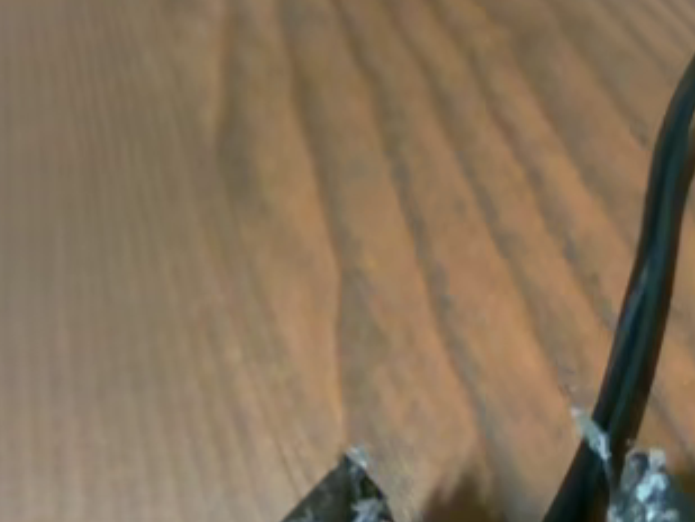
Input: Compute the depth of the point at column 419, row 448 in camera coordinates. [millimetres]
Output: about 111 mm
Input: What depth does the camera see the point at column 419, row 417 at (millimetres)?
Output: about 114 mm
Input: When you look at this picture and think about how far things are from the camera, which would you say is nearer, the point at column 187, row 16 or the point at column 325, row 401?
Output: the point at column 325, row 401
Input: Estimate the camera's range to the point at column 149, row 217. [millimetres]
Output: about 166 mm
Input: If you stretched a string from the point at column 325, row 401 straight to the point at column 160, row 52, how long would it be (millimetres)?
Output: about 120 mm
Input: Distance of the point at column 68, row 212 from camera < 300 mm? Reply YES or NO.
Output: YES
